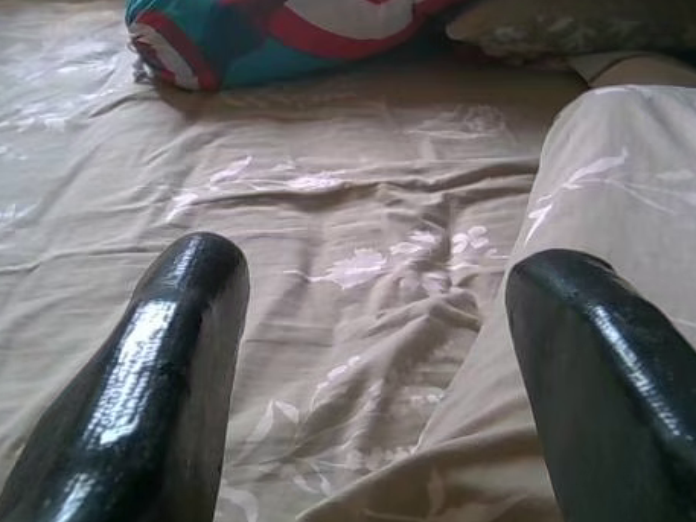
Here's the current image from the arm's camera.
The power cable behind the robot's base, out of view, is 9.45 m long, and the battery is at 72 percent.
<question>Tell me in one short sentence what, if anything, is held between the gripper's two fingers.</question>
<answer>The gripper isn't holding anything between its fingers.</answer>
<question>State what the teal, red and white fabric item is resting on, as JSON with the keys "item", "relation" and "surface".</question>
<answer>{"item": "teal, red and white fabric item", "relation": "on", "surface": "beige floral sheet"}</answer>
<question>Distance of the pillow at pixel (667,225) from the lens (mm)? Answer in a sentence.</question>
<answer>Its depth is about 478 millimetres.</answer>
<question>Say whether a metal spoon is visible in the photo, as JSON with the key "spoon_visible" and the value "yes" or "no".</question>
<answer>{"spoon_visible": "no"}</answer>
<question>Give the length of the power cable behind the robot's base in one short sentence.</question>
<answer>The power cable is 9.45 m long.</answer>
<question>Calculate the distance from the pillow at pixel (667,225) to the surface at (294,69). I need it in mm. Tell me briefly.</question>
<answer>Around 572 millimetres.</answer>
